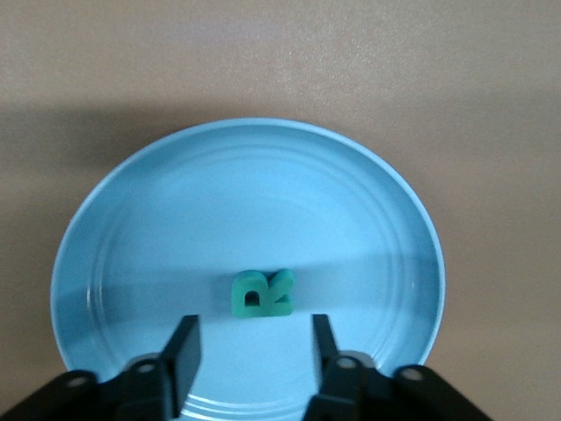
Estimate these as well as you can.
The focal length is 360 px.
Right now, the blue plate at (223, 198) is 6 centimeters from the gripper tips.
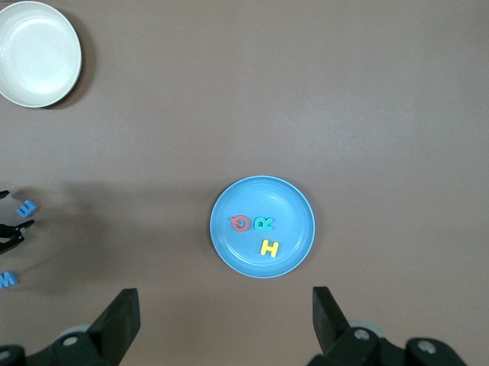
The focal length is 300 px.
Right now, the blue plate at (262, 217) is 41 centimeters from the gripper tips.
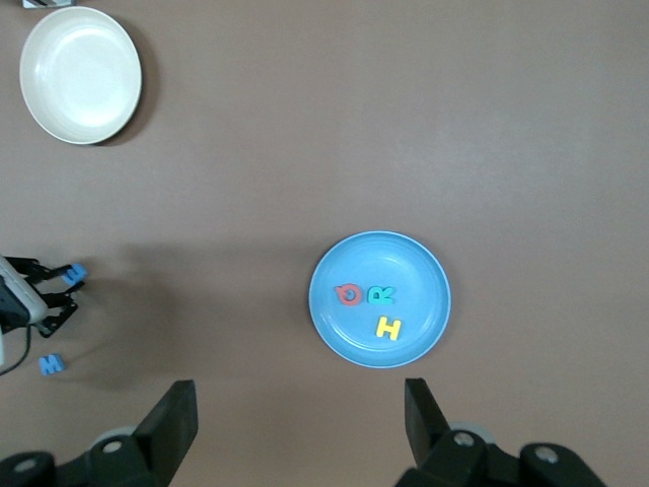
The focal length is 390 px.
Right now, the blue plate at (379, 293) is 41 centimeters from the gripper tips.
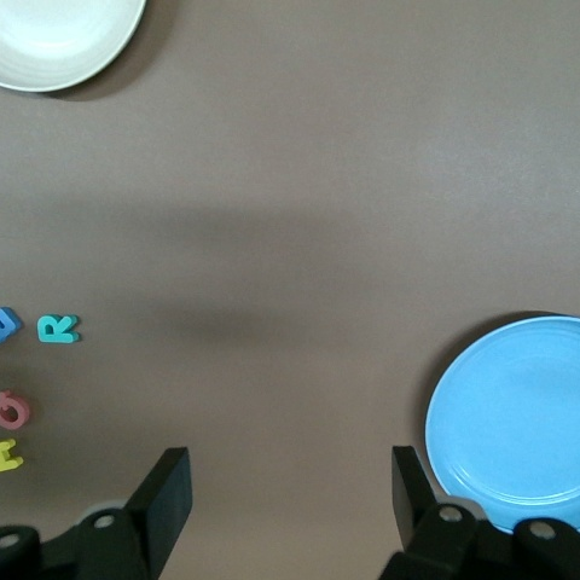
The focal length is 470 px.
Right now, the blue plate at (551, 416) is 32 centimeters from the gripper tips.
